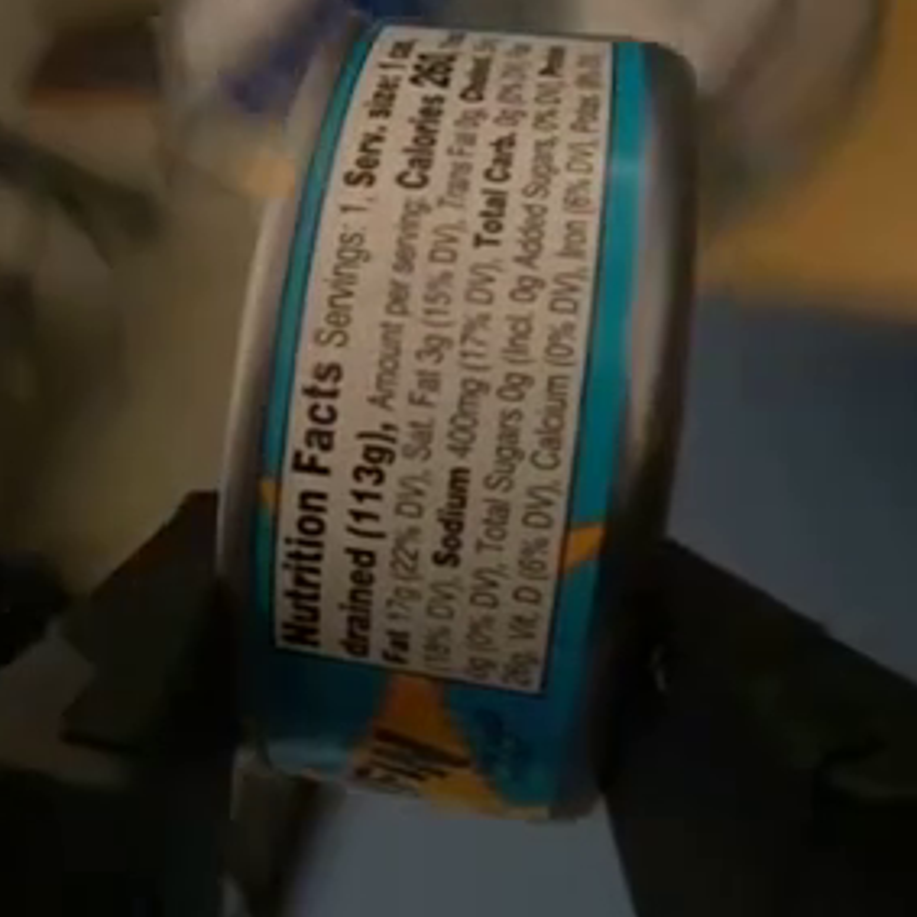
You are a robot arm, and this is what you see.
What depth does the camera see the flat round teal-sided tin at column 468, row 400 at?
7.7 centimeters

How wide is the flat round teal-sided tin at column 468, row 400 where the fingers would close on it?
3.1 centimeters

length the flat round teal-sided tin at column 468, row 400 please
6.5 centimeters

